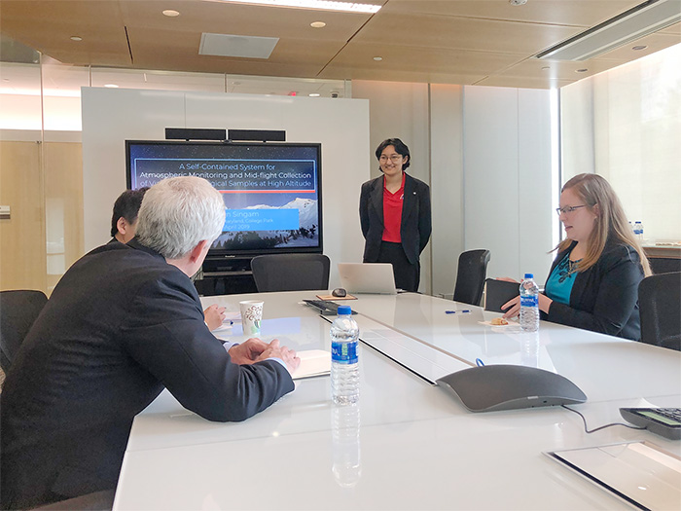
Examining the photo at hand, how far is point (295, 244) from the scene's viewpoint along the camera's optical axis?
551 centimetres

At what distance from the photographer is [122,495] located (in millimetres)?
765

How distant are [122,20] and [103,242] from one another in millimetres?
1959

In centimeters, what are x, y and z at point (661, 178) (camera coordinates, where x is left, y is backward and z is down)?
(-337, -576, -81)

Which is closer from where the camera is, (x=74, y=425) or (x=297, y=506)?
(x=297, y=506)

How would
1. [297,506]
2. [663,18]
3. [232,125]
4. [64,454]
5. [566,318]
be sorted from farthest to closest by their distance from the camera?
[232,125] → [663,18] → [566,318] → [64,454] → [297,506]

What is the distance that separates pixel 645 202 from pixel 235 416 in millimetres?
6082

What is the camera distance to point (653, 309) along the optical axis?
1.79 meters

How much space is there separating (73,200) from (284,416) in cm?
615

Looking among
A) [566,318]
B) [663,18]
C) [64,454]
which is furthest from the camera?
[663,18]

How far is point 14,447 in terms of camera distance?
1.14 metres

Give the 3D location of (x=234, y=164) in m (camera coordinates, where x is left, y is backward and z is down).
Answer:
(1.03, -5.34, -0.88)

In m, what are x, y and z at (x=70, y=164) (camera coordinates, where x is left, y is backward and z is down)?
(3.13, -6.34, -1.06)

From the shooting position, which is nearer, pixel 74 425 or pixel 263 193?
pixel 74 425

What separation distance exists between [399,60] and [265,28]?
154 cm

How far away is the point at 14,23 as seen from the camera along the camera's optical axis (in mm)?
4246

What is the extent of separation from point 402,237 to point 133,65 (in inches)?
130

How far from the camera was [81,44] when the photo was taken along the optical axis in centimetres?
478

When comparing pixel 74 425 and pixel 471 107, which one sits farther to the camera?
pixel 471 107

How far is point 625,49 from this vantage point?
5.30 meters

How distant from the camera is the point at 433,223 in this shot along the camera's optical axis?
6824 mm

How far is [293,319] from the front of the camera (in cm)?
223

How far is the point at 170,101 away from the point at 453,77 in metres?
3.08
